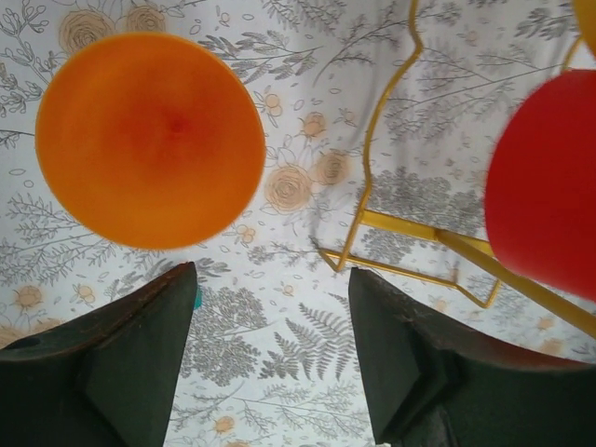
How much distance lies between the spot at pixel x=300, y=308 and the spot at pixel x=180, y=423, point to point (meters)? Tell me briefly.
The distance from the spot at pixel x=300, y=308 to the spot at pixel x=180, y=423 is 0.168 m.
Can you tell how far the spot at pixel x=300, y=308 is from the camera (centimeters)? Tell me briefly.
From the viewpoint of this photo, the spot at pixel x=300, y=308 is 37.4 cm away.
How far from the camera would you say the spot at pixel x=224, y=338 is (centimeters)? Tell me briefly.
In camera coordinates, the spot at pixel x=224, y=338 has a depth of 36.7 cm.
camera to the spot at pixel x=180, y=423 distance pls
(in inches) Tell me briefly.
The spot at pixel x=180, y=423 sits 15.2 in from the camera.
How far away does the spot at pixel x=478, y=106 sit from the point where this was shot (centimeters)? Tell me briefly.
From the lens, the spot at pixel x=478, y=106 is about 34.9 cm away.
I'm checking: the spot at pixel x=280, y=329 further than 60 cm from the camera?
No
